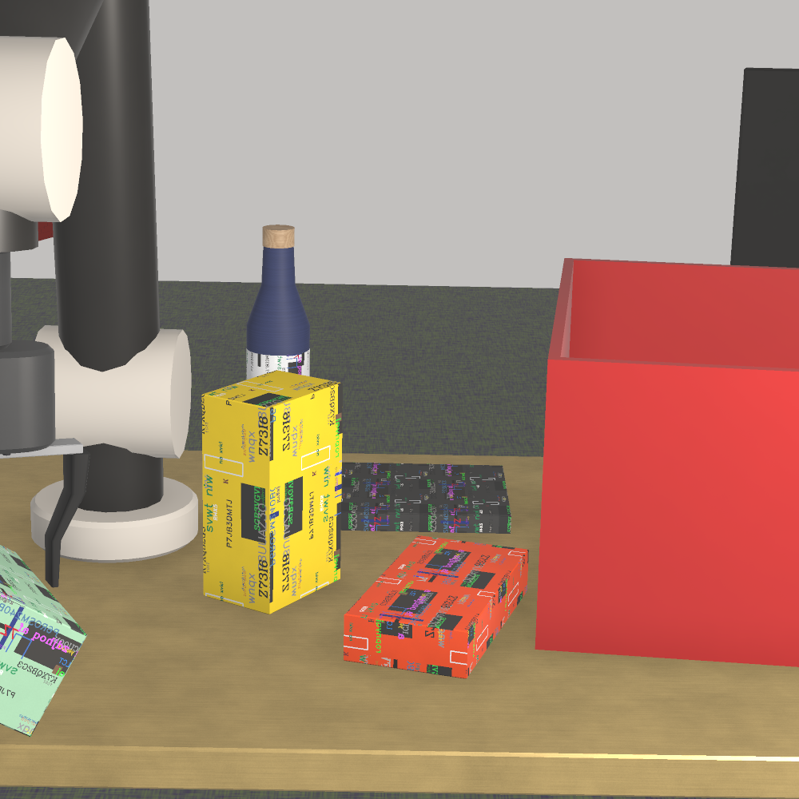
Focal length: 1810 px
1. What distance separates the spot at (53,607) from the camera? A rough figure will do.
1.1 m
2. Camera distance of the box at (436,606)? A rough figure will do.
1.3 m
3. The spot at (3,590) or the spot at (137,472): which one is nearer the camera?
the spot at (3,590)
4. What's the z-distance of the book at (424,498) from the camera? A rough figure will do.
1.6 m
